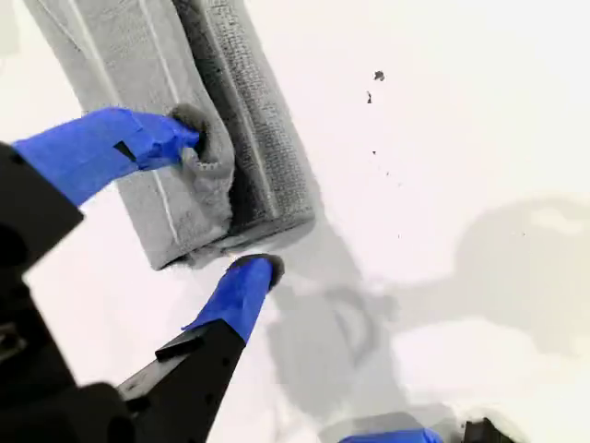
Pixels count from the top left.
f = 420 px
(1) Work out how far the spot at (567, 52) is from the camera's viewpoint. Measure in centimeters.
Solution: From where the picture was taken, the spot at (567, 52) is about 12.1 centimeters away.
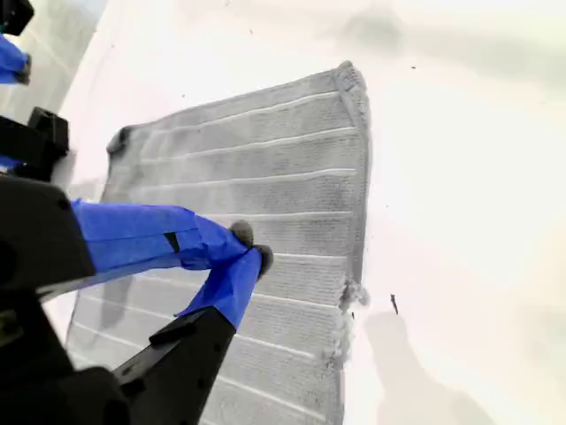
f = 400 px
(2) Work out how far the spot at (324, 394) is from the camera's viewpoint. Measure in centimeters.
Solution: From where the picture was taken, the spot at (324, 394) is about 19.9 centimeters away.
